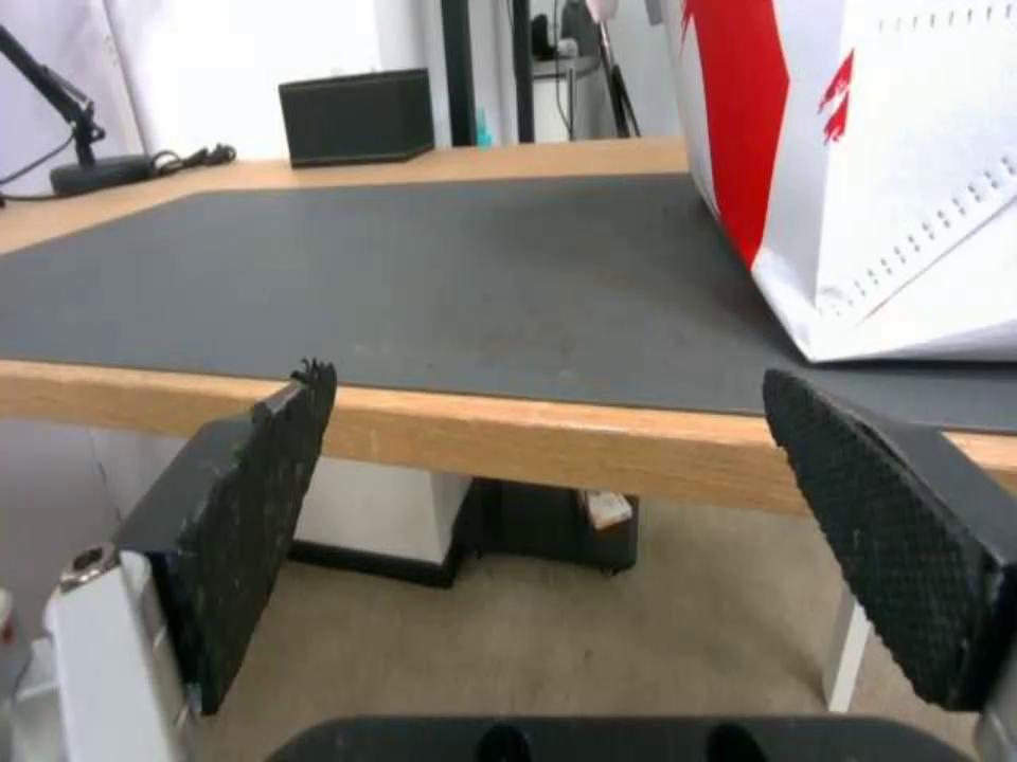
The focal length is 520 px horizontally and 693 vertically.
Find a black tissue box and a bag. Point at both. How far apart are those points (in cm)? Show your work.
Black tissue box: pixel (366, 118), depth ≈ 77.3 cm
Bag: pixel (849, 125), depth ≈ 20.3 cm
Offset across the image ≈ 41.5 cm
Depth offset = 77.3 − 20.3 = 57.0 cm
Distance = √(offset across the image² + depth offset²) = √(41.5² + 57.0²) = 70.5 cm
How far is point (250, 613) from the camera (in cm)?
9.0
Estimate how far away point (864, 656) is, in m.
0.99
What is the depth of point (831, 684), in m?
0.94
